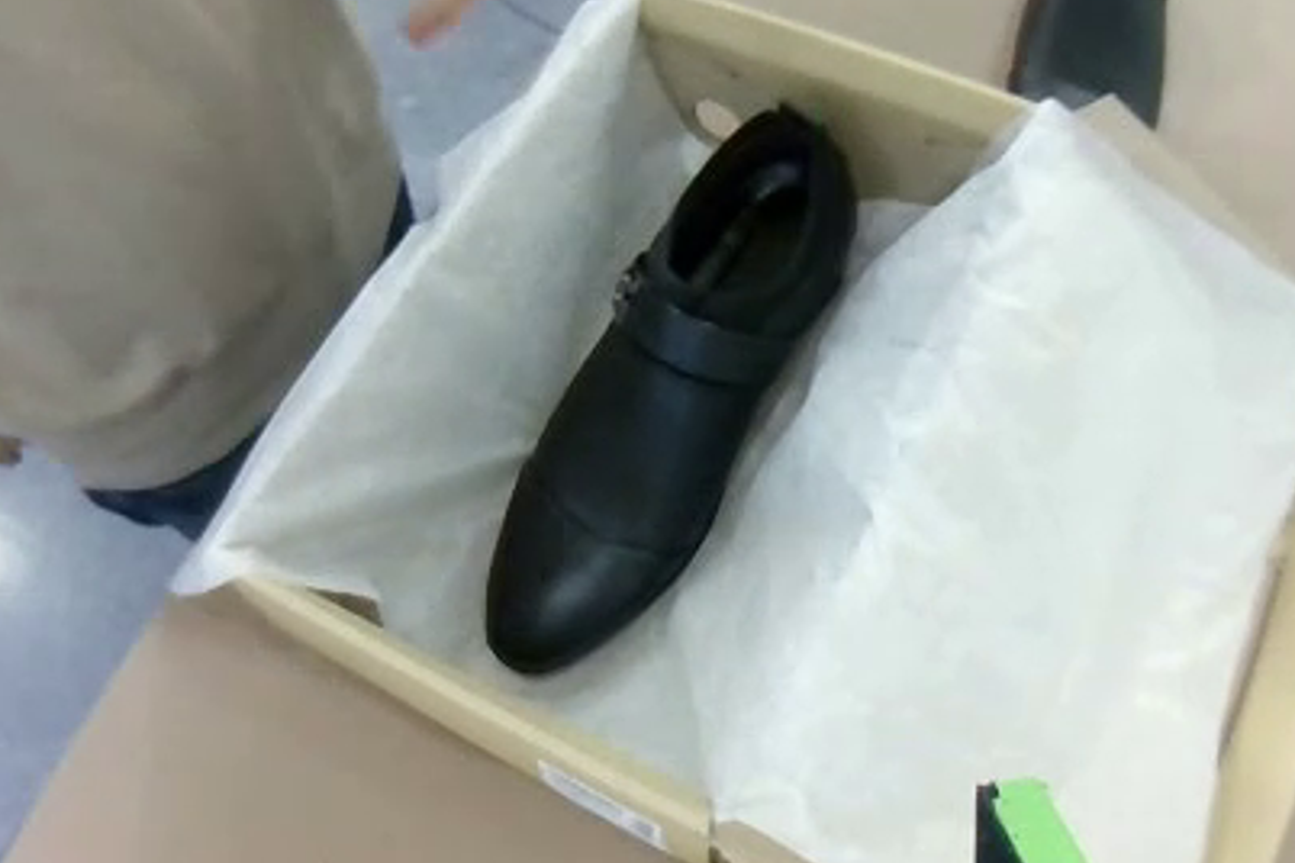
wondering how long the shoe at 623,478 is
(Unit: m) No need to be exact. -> About 0.27 m
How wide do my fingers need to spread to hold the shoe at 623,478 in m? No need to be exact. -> About 0.07 m
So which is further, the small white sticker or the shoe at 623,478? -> The shoe
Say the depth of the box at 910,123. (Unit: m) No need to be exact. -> About 0.50 m
